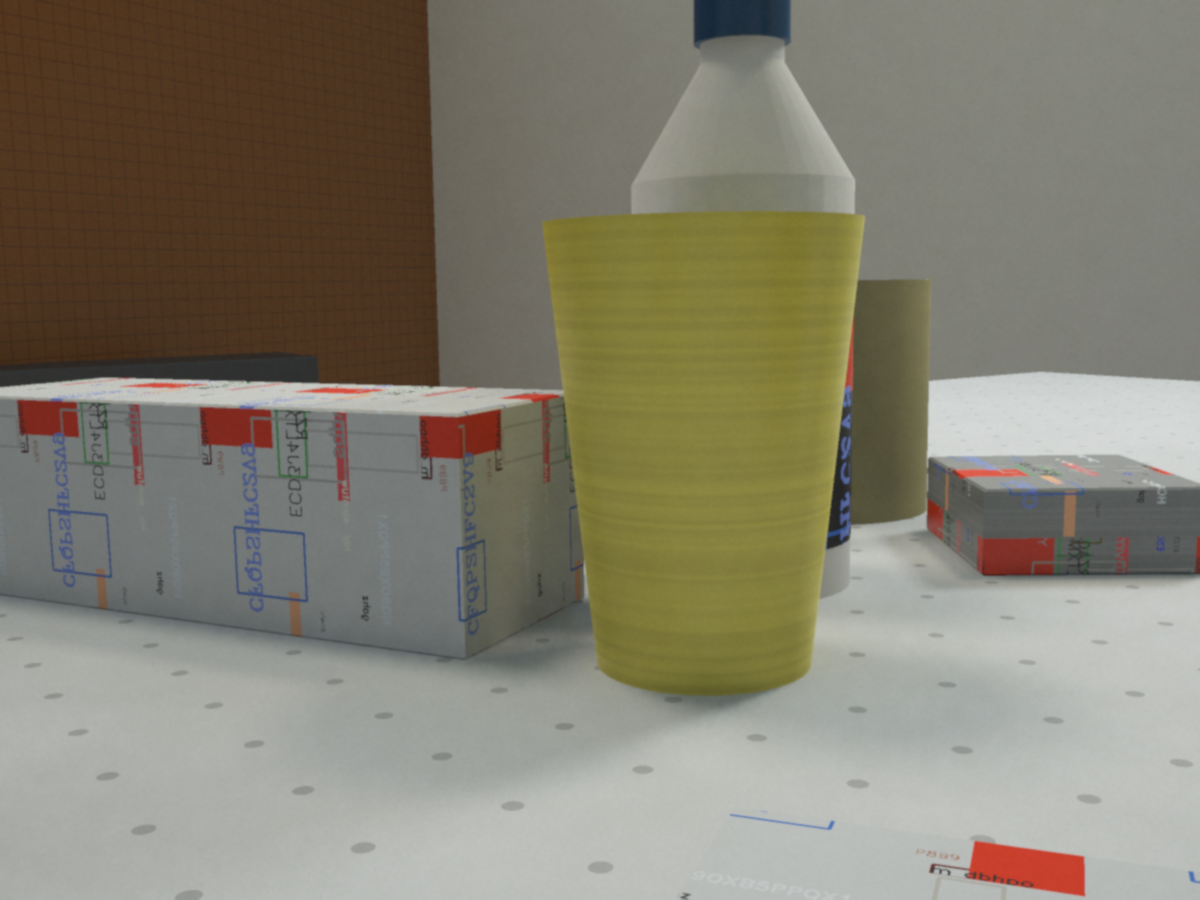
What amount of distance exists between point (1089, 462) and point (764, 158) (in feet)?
0.611

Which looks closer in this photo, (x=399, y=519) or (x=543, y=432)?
(x=399, y=519)

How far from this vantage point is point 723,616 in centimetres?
28.5

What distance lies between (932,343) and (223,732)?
12.276 feet

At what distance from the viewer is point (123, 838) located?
0.219 metres

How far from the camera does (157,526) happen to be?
361 millimetres

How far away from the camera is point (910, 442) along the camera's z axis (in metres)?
0.495

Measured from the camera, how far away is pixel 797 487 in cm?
28.5

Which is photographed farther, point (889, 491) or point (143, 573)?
point (889, 491)

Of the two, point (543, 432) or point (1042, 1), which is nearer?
point (543, 432)

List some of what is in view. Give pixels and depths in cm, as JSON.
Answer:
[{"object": "box", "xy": [294, 507], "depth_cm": 33.8}]

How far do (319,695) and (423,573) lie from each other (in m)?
0.043

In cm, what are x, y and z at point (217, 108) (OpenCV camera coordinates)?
(-117.8, -105.2, 378.6)

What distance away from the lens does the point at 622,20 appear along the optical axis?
4.222 metres

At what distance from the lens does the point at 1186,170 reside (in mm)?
3406

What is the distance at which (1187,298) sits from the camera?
11.299ft

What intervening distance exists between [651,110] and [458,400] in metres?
4.035

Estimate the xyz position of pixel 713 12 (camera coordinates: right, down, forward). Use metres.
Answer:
(0.034, -0.131, 0.369)
